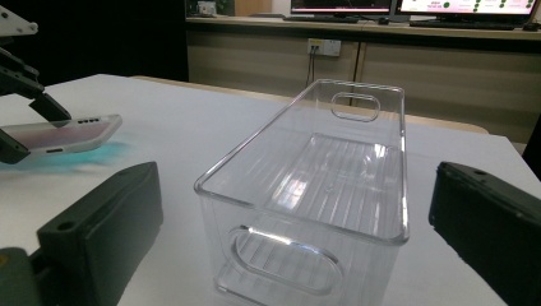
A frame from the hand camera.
The distance between the lens and the case located at (63, 135) is 12.1 in.
From the viewpoint of this photo, the surface at (476, 33) is 43.4 in away.
Looking through the camera, the surface at (244, 282) is about 6.3 in away.
Of the surface at (291, 170) and the surface at (375, 55), the one in front from the camera's view is the surface at (291, 170).
When the surface at (167, 119) and the surface at (425, 24) are compared by distance to the camera, the closer is the surface at (167, 119).
